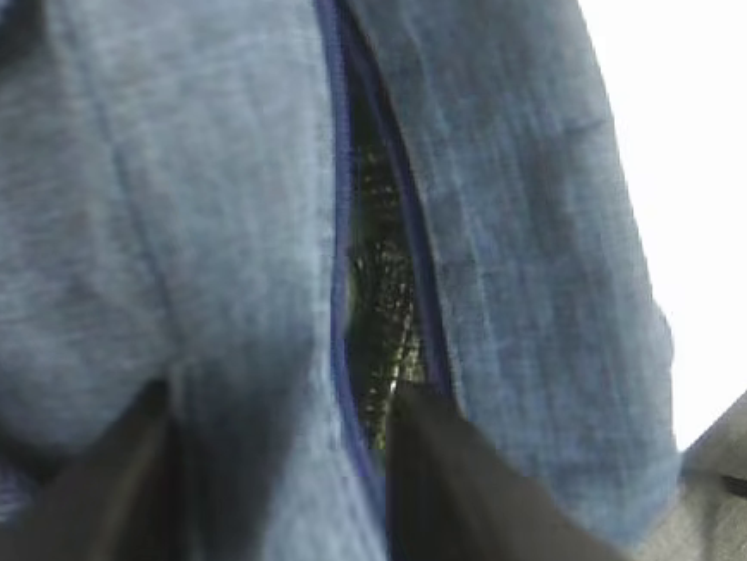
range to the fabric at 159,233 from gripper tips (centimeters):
4.3
